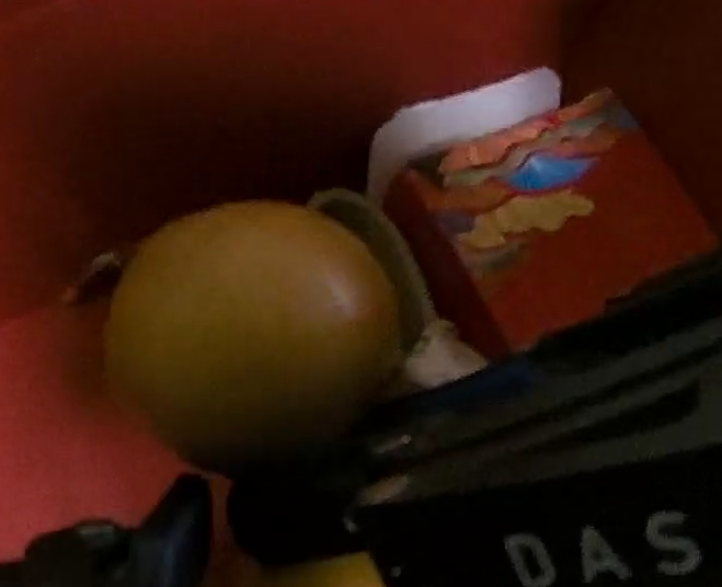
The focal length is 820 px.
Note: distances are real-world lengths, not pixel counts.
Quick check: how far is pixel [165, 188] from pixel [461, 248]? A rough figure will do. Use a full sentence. Pixel [165, 188] and pixel [461, 248] are 76 millimeters apart.
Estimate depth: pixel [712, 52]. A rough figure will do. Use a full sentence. Pixel [712, 52] appears at a camera distance of 200 millimeters.
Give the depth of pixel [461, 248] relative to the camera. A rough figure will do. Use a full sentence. The distance from the camera to pixel [461, 248] is 208 millimeters.
